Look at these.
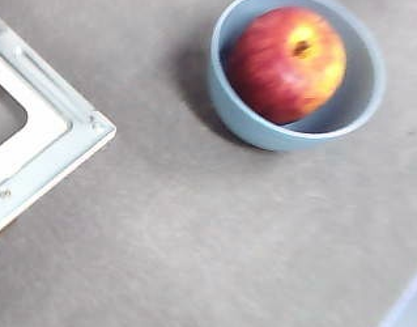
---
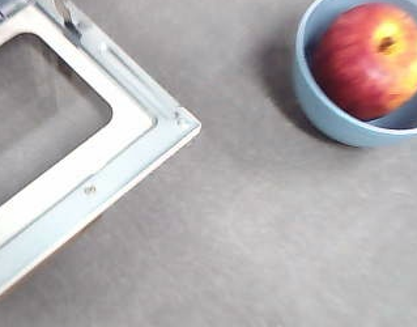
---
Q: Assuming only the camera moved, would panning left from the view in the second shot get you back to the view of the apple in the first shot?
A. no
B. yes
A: A
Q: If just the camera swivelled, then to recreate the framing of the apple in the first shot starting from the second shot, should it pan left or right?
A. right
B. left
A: A
